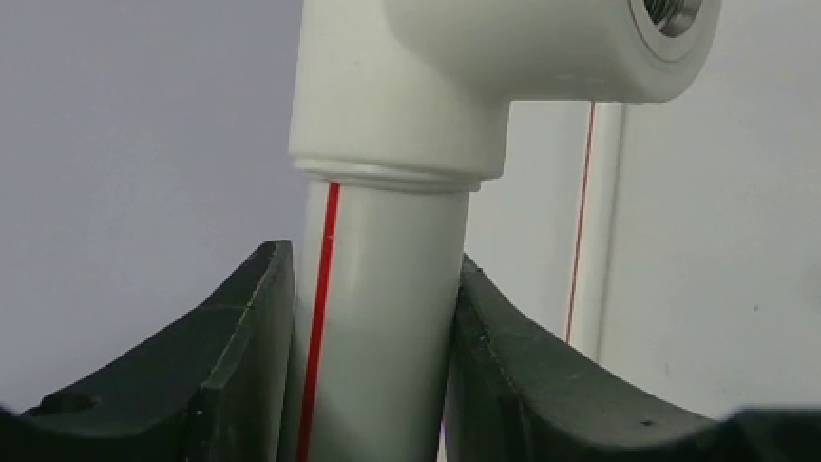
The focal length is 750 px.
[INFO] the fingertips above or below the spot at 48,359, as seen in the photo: above
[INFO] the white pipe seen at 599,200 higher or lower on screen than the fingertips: higher
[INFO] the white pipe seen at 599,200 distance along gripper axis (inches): 9.3
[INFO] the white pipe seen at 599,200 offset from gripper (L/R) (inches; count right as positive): 6.4
